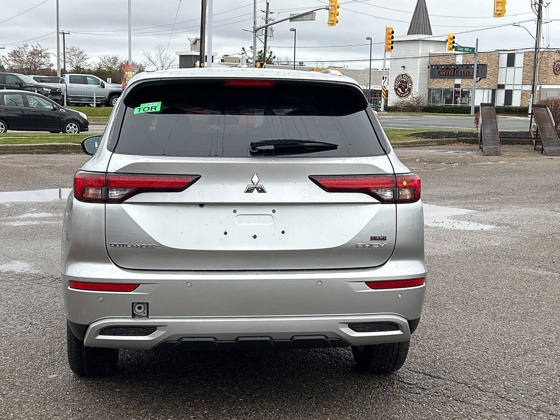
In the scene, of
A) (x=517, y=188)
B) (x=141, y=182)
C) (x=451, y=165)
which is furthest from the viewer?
(x=451, y=165)

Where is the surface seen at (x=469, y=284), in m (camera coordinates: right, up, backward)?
(1.76, -0.69, -6.31)

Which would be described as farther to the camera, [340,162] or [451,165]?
[451,165]

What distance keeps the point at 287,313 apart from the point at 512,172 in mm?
13633

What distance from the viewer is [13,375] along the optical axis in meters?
4.02

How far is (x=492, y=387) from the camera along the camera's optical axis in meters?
3.95

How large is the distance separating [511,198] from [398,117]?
40391 millimetres

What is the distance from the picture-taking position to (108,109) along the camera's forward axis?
39.2 m

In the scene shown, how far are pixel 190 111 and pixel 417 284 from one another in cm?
147

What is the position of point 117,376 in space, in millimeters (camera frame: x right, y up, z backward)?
(-955, -981, -3996)

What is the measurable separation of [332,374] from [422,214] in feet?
3.98

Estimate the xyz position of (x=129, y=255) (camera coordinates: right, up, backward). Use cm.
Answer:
(-72, -22, -325)

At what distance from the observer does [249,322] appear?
3.29m

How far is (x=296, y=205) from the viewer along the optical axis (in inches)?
131

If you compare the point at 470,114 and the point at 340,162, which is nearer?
the point at 340,162

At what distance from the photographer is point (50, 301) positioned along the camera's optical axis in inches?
218

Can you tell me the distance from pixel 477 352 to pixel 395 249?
1527 mm

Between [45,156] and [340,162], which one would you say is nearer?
[340,162]

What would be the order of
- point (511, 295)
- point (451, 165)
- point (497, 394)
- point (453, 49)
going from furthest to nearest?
point (453, 49)
point (451, 165)
point (511, 295)
point (497, 394)

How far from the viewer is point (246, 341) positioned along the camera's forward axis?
3305 millimetres

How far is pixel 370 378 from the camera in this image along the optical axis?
4.06 metres

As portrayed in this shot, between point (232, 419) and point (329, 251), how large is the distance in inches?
39.5

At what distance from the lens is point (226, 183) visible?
10.7 feet
